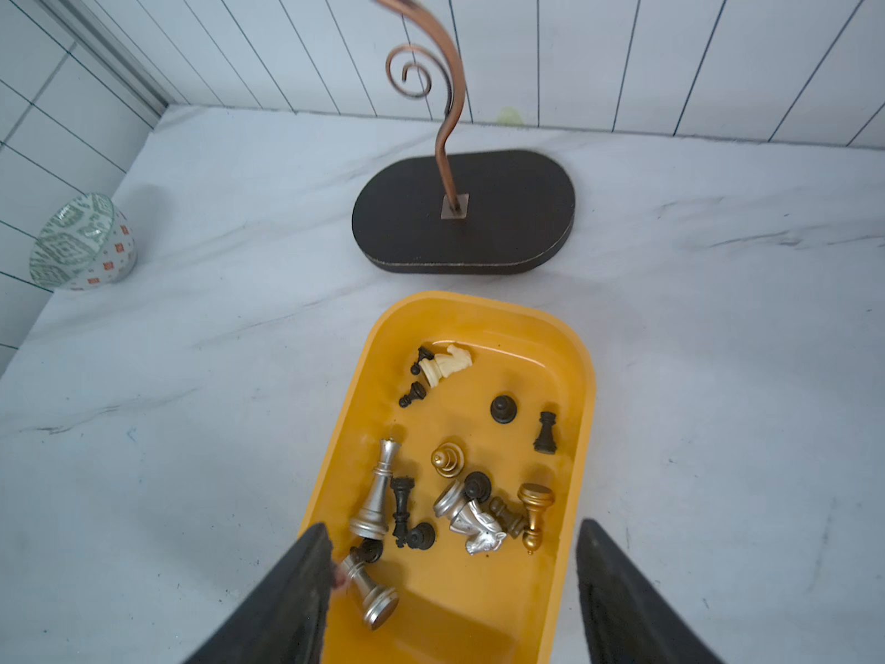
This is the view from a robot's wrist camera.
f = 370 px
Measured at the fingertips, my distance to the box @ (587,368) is 167 millimetres.
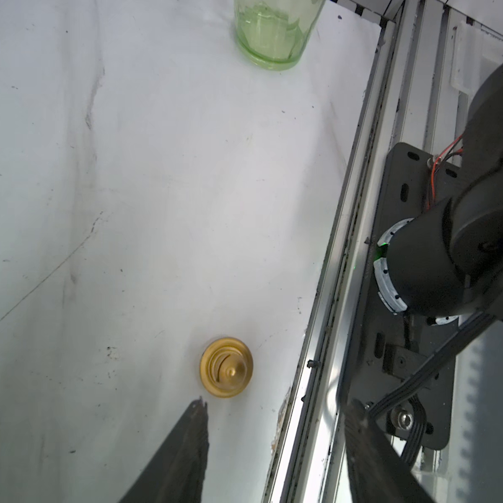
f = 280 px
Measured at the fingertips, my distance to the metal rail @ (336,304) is 100 millimetres.
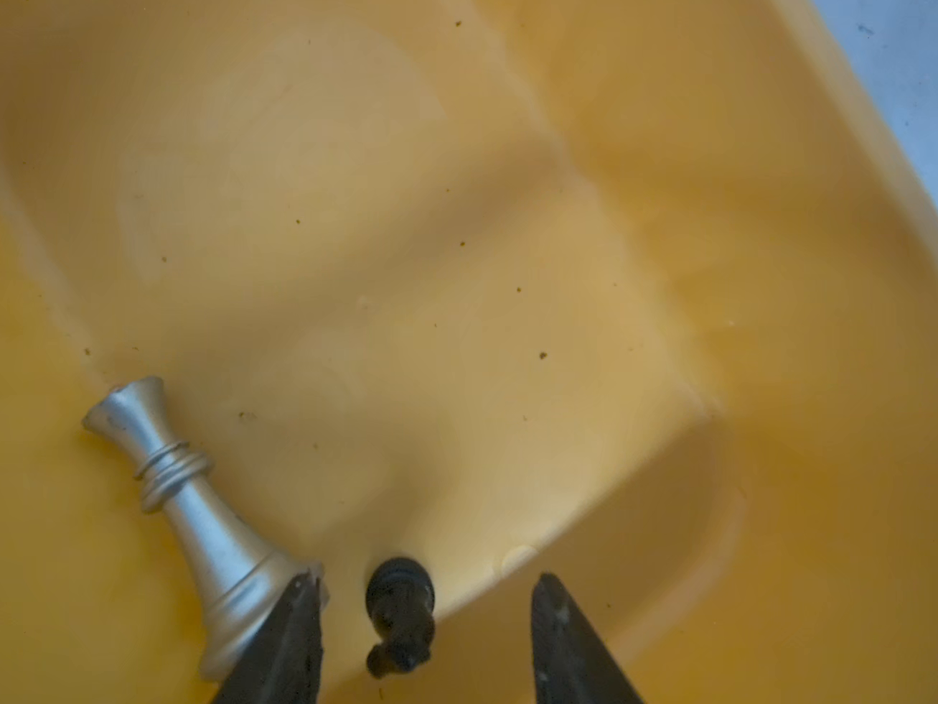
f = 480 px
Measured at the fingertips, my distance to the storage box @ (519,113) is 112 millimetres.
